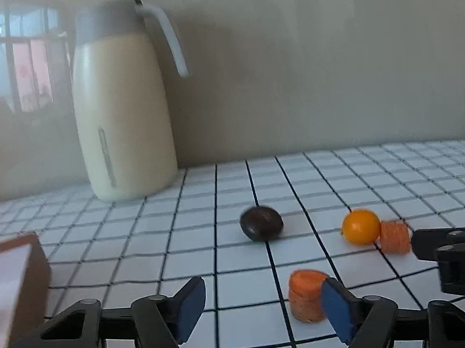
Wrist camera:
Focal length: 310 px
Q: Which way, right or left in the camera view, would the dark round fruit near <262, 223> need to slide to close the horizontal gap with the cream thermos jug near <122, 113>?
A: left
Q: If the arm must approach the cream thermos jug near <122, 113> from the side without crossing over the small orange near <361, 227> in the image, should it come from the right or left?
A: left
Q: From the camera's view, which way should the small orange near <361, 227> be slid if it is meant to get closer to the dark round fruit near <262, 223> sideways: right or left?
A: left
Q: If pixel rows were numbered from the bottom of the photo upward, which of the small orange near <361, 227> or the cream thermos jug near <122, 113> would sit on a lower-numbered row?
A: the small orange
Q: Treating the picture as a map oriented with south at the top, which is further south: the cream thermos jug near <122, 113> or the dark round fruit near <262, 223>?
A: the cream thermos jug
